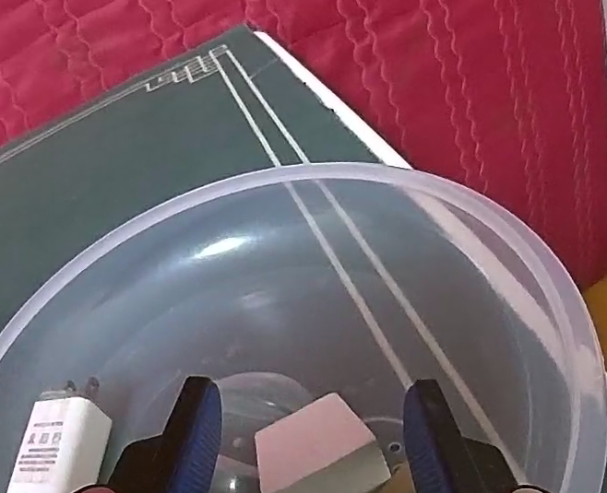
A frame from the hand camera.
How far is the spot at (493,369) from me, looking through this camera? Its depth is about 173 mm.
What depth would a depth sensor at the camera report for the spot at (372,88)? 656 mm.
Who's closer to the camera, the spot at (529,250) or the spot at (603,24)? It's the spot at (529,250).
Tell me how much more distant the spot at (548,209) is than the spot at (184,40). The spot at (548,209) sits 280 mm further back.
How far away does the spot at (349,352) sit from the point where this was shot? Its depth is about 200 mm.
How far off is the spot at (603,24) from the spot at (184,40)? My estimate is 603 mm.
